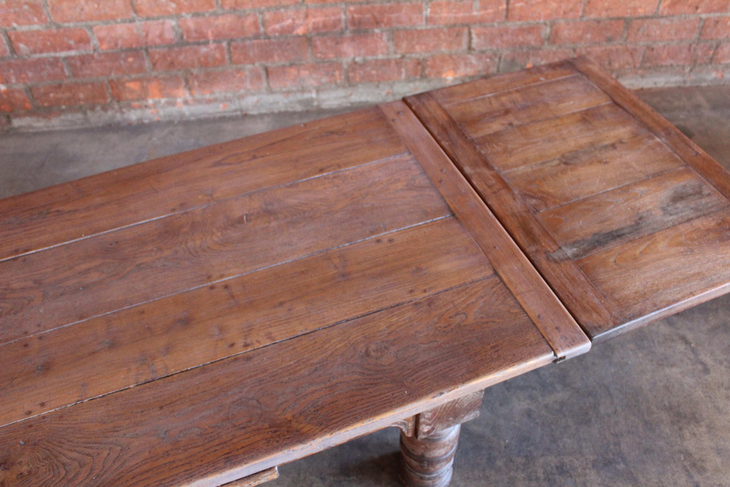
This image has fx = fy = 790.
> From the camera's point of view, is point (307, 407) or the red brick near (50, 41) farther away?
red brick near (50, 41)
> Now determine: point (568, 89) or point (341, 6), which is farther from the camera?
point (341, 6)
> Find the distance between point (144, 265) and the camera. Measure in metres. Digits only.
1.43
